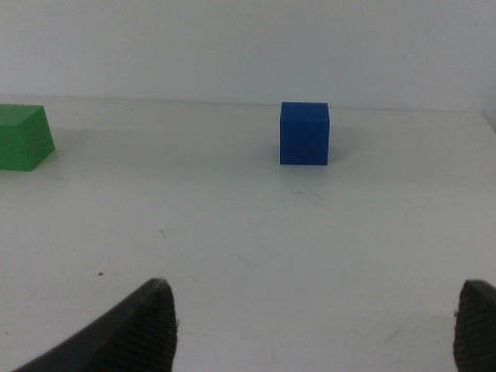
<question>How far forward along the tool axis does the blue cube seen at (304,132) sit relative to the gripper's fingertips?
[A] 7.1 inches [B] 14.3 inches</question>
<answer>B</answer>
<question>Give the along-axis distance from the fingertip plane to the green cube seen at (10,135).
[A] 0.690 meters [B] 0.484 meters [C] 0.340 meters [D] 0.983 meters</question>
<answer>C</answer>
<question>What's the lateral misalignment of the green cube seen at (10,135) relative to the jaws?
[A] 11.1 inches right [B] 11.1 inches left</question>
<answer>B</answer>
